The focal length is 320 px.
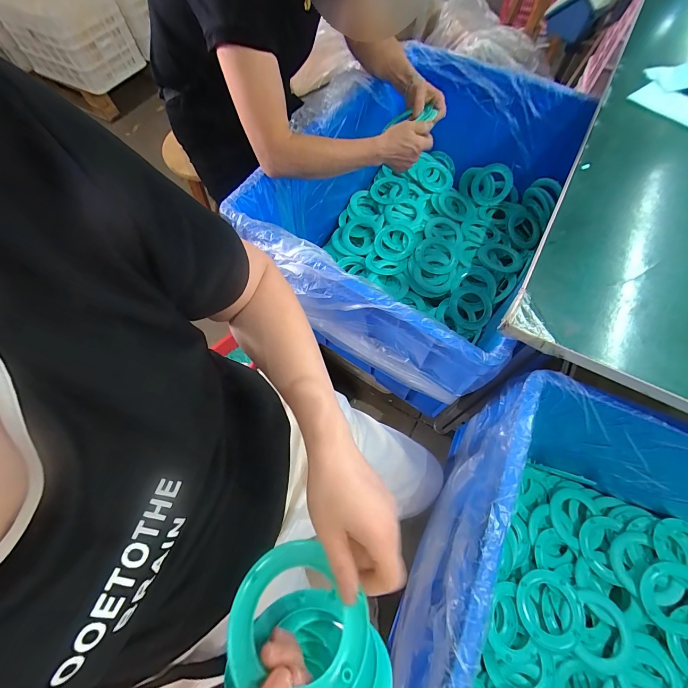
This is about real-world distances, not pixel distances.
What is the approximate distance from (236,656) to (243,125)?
69.7 centimetres

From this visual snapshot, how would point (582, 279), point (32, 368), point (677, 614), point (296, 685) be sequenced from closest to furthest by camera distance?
point (32, 368), point (296, 685), point (582, 279), point (677, 614)

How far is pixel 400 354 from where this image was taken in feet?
1.930

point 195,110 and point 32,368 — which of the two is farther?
point 195,110

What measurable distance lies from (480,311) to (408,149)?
40.4cm

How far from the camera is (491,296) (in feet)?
2.572

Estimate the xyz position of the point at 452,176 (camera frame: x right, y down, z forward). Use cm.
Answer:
(32.0, -49.6, 95.2)

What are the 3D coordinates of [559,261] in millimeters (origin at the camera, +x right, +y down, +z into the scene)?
(290, -111, 435)

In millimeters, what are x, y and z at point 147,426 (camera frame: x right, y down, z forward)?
(-116, 49, 190)

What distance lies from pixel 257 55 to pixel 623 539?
40.50 inches

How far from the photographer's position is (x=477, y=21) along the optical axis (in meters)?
0.914

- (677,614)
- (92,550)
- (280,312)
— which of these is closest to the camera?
(92,550)

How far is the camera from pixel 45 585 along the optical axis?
155 mm

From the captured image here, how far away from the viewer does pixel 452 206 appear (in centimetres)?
91.2

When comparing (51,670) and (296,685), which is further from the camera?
(296,685)

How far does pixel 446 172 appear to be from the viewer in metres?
0.935

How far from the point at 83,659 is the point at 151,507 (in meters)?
0.071

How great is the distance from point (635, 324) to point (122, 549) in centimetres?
53.6

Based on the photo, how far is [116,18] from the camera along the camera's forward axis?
1.492m

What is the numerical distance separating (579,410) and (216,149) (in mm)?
781

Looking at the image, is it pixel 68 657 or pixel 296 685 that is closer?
pixel 68 657

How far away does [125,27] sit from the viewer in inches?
59.29

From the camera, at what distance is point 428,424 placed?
1.067 m
